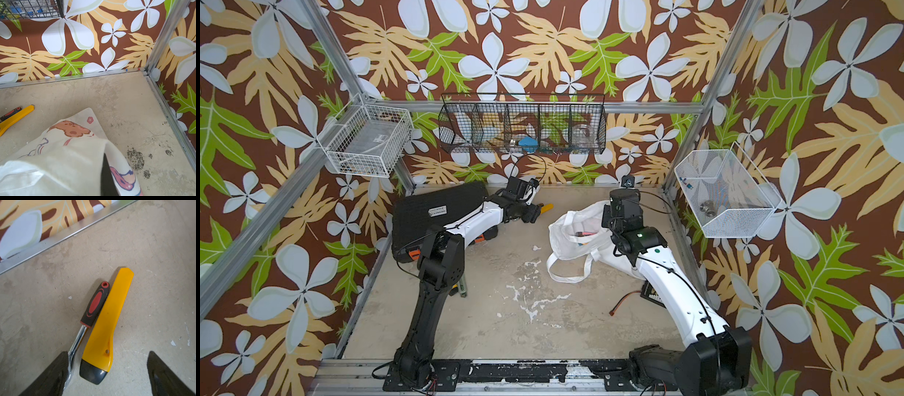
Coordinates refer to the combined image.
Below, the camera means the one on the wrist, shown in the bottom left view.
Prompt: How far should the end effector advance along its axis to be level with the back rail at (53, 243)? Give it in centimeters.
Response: 16.7

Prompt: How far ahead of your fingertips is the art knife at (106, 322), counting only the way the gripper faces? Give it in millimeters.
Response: 57

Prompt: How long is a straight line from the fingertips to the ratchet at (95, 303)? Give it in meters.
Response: 0.074

